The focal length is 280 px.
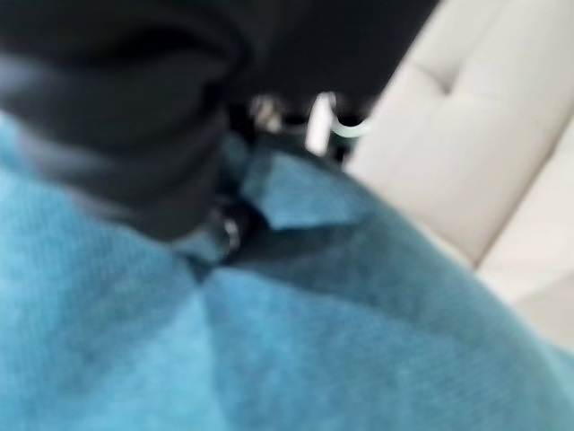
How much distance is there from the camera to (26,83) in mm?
40

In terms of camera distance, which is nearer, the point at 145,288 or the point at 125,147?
the point at 125,147

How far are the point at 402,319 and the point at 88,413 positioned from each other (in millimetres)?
83

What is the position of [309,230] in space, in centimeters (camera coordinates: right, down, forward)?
(1.1, 0.0, 8.6)

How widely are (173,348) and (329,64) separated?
0.258ft

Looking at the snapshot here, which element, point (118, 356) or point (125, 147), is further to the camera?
point (118, 356)

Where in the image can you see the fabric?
(296, 193)

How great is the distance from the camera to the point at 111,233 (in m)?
0.080

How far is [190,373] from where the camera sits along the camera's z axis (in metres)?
0.074

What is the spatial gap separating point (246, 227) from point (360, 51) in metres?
0.052

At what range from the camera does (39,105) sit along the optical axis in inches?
1.70

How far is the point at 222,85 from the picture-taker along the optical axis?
0.056 meters

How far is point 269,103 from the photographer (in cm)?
12.0

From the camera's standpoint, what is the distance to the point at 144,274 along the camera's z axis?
80 mm

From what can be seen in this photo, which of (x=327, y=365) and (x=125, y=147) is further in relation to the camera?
(x=327, y=365)

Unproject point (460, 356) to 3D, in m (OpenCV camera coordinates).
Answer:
(0.051, 0.035, 0.077)

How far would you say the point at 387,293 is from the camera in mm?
80
